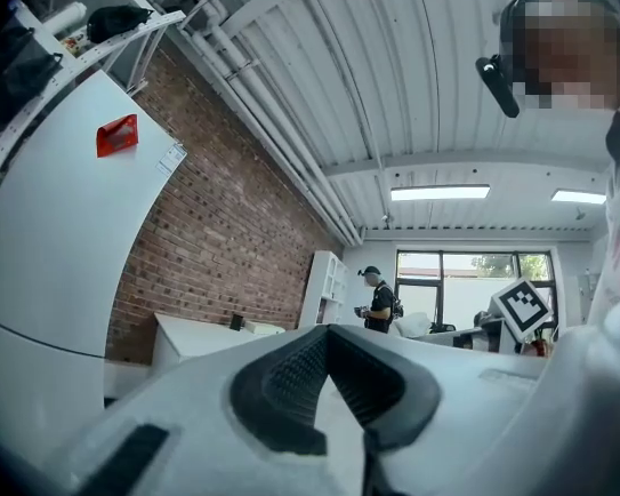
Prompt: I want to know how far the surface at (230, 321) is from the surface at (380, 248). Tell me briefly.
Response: Best guess: 3.09 m.

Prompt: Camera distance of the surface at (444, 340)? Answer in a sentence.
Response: That's 0.17 m.

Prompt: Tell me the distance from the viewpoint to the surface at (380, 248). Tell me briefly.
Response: Roughly 3.48 m.

